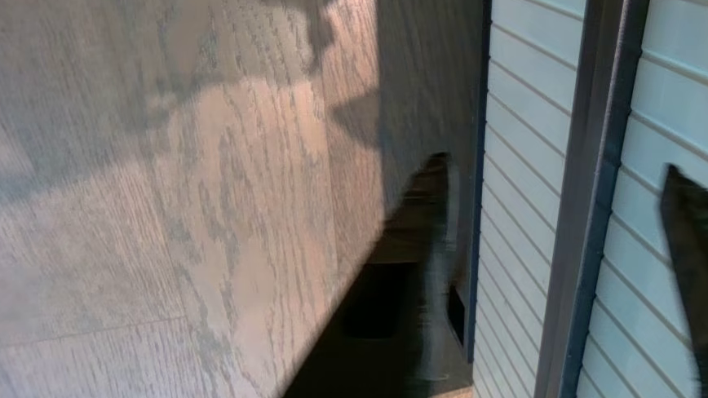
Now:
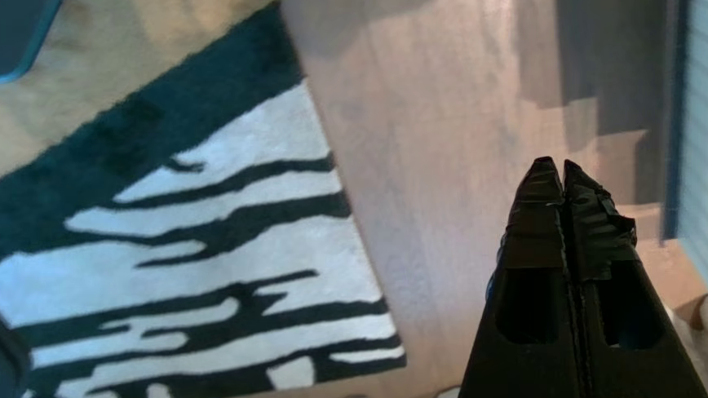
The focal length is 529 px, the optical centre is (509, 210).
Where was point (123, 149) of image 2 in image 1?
out of view
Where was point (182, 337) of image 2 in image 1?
out of view
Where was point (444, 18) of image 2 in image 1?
[86, 193]
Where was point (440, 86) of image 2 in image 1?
[87, 287]
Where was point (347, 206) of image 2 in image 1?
out of view
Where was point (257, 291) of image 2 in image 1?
out of view
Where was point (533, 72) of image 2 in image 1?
[250, 263]
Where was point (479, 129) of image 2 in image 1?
[164, 338]
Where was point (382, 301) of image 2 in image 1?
out of view
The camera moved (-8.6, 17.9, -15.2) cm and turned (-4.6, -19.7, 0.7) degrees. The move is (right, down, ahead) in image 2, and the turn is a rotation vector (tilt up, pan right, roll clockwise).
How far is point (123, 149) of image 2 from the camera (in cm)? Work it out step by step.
Match in image 1: out of view, so can't triangulate
Depth ≈ 63.8 cm
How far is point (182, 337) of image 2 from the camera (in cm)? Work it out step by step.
Match in image 1: out of view, so can't triangulate
Depth ≈ 80.0 cm
